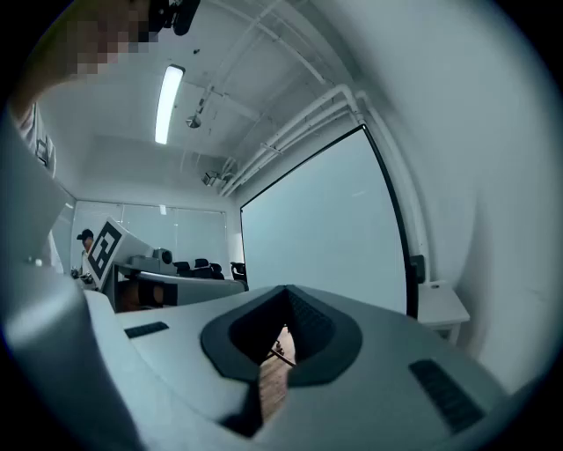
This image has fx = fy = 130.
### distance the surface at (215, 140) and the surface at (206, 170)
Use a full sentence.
The straight-line distance between the surface at (215, 140) and the surface at (206, 170) is 0.92 meters.

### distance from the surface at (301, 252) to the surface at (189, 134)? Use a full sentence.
The direct distance between the surface at (301, 252) and the surface at (189, 134) works out to 3.28 meters.

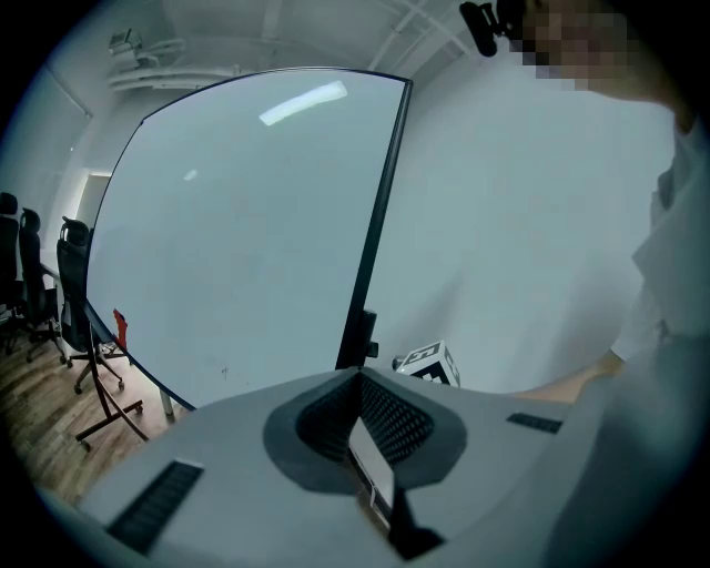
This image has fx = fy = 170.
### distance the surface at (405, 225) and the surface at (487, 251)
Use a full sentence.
The straight-line distance between the surface at (405, 225) and the surface at (487, 251) is 0.54 meters.

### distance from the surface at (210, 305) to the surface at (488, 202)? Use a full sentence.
The direct distance between the surface at (210, 305) and the surface at (488, 202) works out to 0.91 meters.

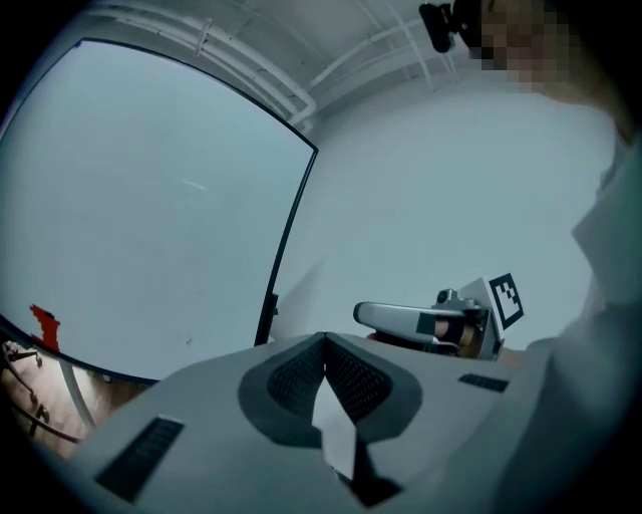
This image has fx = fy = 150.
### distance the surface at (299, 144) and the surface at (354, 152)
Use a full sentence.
The straight-line distance between the surface at (299, 144) and the surface at (354, 152) is 0.85 meters.

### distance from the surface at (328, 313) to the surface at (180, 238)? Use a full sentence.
The direct distance between the surface at (328, 313) and the surface at (180, 238) works out to 0.75 meters.

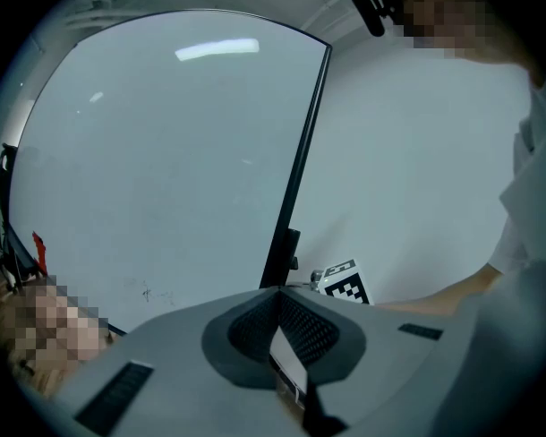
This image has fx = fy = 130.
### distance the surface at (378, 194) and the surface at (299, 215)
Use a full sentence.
The straight-line distance between the surface at (378, 194) and the surface at (299, 215) is 0.53 meters.

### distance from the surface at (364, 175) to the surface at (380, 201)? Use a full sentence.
The direct distance between the surface at (364, 175) and the surface at (380, 201) works out to 0.17 meters.

